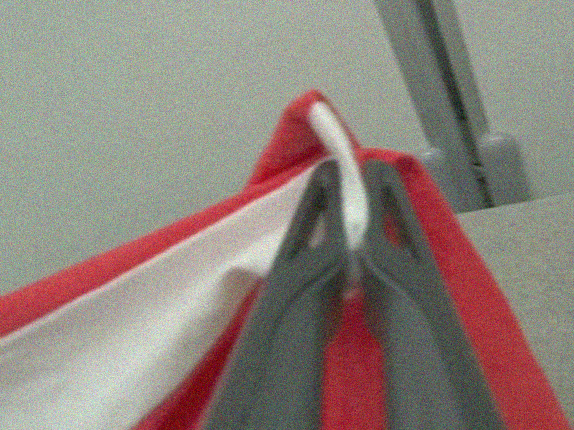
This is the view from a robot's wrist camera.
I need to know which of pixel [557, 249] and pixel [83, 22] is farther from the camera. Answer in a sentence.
Between pixel [557, 249] and pixel [83, 22], the greater distance from the camera belongs to pixel [83, 22].
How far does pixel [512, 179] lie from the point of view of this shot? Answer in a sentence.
In this image, the depth of pixel [512, 179] is roughly 54.8 centimeters.
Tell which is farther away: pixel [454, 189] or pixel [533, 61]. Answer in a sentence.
Between pixel [533, 61] and pixel [454, 189], the one that lies farther from the camera is pixel [454, 189].
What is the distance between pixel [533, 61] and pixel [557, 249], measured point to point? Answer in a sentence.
Pixel [533, 61] and pixel [557, 249] sit about 29.9 centimeters from each other.
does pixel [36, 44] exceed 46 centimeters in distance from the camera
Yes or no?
Yes
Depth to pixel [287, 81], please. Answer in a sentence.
From where the picture was taken, pixel [287, 81] is about 56.1 centimeters away.
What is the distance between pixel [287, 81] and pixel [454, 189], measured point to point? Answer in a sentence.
Pixel [287, 81] and pixel [454, 189] are 21.7 centimeters apart.
